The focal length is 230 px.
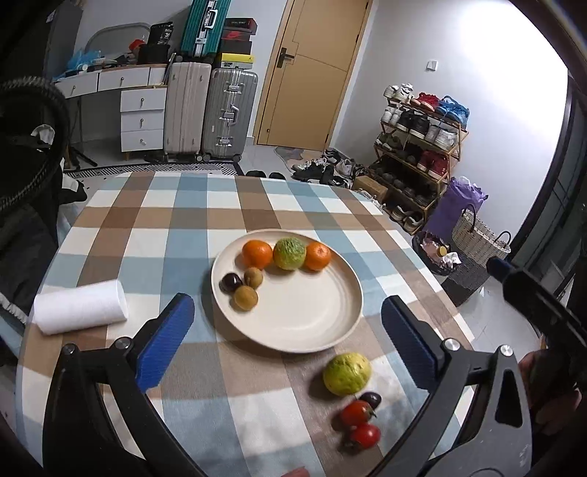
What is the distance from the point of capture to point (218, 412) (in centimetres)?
16.9

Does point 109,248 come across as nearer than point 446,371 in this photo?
No

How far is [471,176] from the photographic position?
4.379 feet

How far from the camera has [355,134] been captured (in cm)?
255.9

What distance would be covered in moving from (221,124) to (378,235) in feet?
5.105

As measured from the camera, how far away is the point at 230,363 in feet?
0.723

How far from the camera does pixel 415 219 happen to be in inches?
66.08

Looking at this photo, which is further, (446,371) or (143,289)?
(143,289)

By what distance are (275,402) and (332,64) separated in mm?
2994

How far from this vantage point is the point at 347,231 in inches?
19.77

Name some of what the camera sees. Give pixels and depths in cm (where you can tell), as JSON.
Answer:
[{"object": "cream plate", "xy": [304, 319], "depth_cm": 29.1}, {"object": "yellow-green fruit", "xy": [347, 373], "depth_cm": 19.3}, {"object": "table", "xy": [153, 234], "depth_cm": 34.4}, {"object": "green fruit", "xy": [288, 253], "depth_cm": 32.6}, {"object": "white roll", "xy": [80, 306]}]

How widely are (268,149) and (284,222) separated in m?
2.224

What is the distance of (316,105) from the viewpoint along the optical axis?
8.124 ft

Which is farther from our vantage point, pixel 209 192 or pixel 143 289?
pixel 209 192

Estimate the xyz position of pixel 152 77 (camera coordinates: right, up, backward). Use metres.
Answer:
(-0.999, 1.146, -1.160)

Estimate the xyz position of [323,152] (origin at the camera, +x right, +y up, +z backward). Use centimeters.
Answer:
(49.6, 107.6, -293.4)

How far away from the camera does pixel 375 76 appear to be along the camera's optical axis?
209.6 centimetres

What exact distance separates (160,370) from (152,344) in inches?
0.53
